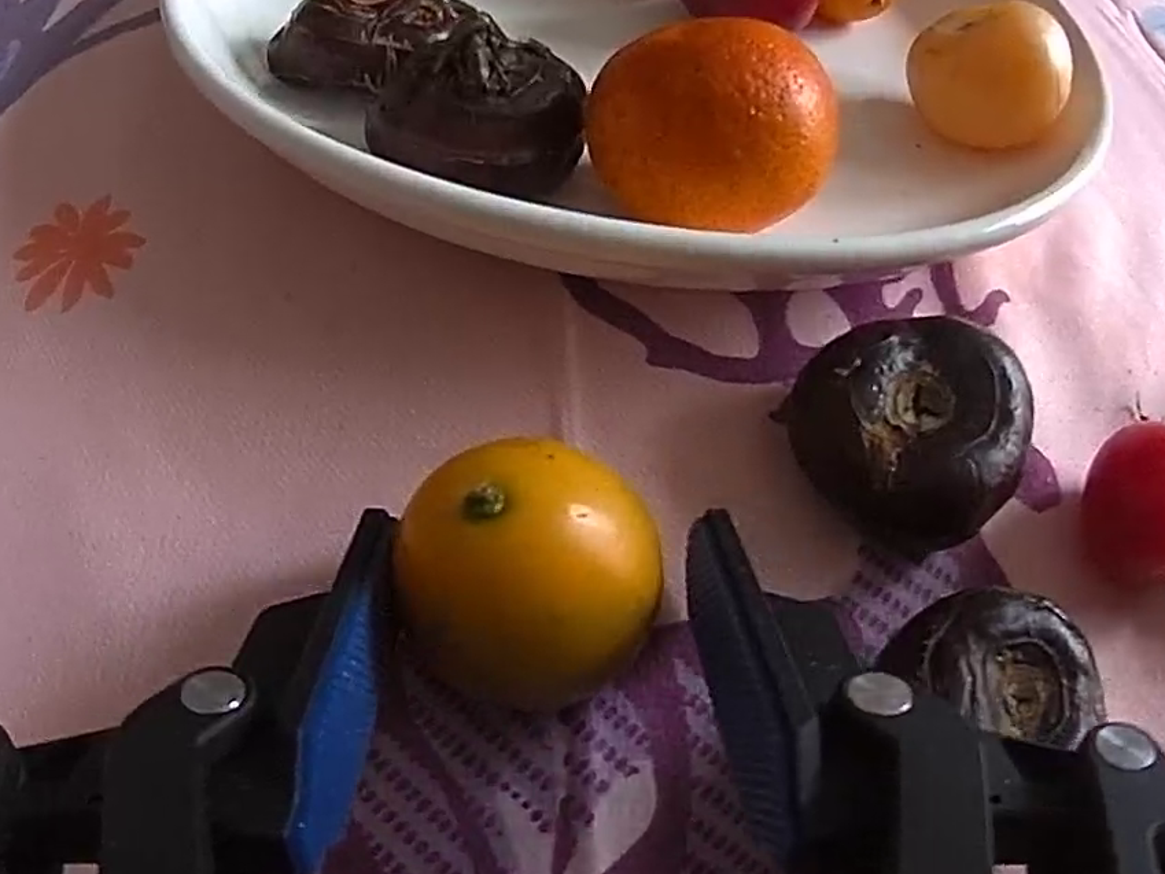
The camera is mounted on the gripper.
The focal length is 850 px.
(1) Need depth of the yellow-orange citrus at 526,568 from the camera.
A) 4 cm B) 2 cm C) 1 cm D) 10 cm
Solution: D
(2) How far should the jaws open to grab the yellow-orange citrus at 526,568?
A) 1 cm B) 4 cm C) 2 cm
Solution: B
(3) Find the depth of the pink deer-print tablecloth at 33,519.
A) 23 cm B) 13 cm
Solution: B
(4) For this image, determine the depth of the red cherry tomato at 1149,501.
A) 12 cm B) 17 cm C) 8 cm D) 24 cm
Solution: A
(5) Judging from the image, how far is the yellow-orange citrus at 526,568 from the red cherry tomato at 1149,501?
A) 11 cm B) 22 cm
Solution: A
